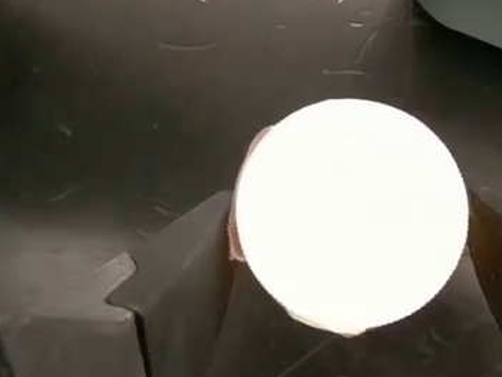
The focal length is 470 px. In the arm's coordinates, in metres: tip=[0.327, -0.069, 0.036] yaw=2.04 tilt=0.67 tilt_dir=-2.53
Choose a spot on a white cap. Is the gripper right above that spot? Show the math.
White cap: at (353, 208)
Spot straight below the gripper: (361, 215)
Error right in the picture ≈ -0.001 m
Error up in the picture ≈ -0.002 m
Picture right, in the arm's axes = (cos(yaw), sin(yaw)) = (cos(2.04), sin(2.04)) = (-0.452, 0.892)
Picture up, in the arm's axes = (-sin(yaw), cos(yaw)) = (-0.892, -0.452)
Move = error right × picture right + error up × picture up = -0.001 × (-0.452, 0.892) + (-0.002) × (-0.892, -0.452) = (0.002, 0.000) m
Target = tip + move = (0.327, -0.069) + (0.002, 0.000) = (0.329, -0.069) m
Length of the move = √(0.002² + 0.000²) = 0.002 m
Lined up (within 0.02 m)? 0.002 < 0.02, so yes
